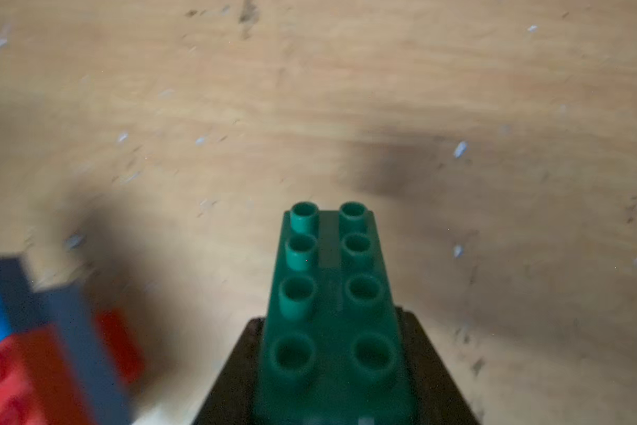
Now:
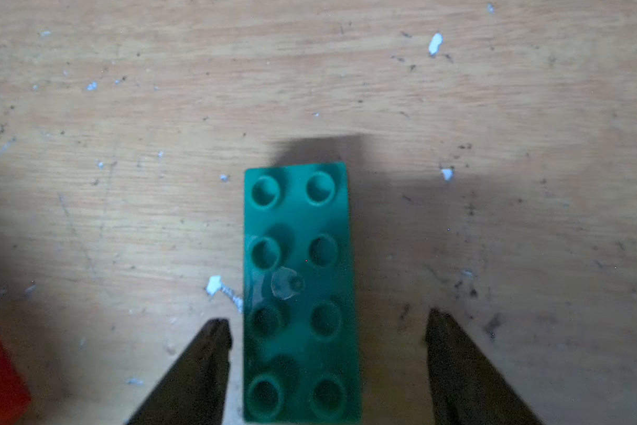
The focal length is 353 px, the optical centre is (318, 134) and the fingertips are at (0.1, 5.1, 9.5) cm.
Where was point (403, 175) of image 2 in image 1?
[425, 246]
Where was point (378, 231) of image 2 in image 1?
[402, 285]
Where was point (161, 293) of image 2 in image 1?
[243, 304]
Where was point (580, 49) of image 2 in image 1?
[567, 171]
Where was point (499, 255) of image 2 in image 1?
[488, 316]
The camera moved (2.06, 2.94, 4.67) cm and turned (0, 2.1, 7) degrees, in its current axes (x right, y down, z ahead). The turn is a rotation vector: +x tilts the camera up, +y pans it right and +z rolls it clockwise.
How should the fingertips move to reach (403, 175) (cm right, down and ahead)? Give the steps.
Match in image 1: (425, 246)
Lens distortion: small, but non-square pixels can throw off triangulation
Estimated depth ≈ 11.8 cm
Right of the camera = (x - centre x) · depth / focal length = (403 - 318) · 11.8 / 353 = 2.8 cm
Down from the camera = (y - centre y) · depth / focal length = (175 - 134) · 11.8 / 353 = 1.4 cm
Offset = (right, down, depth) - fingertips = (2.8, 1.4, 11.8) - (0.1, 5.1, 9.5) = (2.7, -3.7, 2.3) cm
Between the fingers? no
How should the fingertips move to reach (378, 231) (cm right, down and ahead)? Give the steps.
Match in image 1: (402, 285)
Lens distortion: small, but non-square pixels can throw off triangulation
Estimated depth ≈ 11.4 cm
Right of the camera ≈ 1.9 cm
Down from the camera ≈ 2.9 cm
Offset = (right, down, depth) - fingertips = (1.9, 2.9, 11.4) - (0.1, 5.1, 9.5) = (1.8, -2.2, 1.9) cm
Between the fingers? no
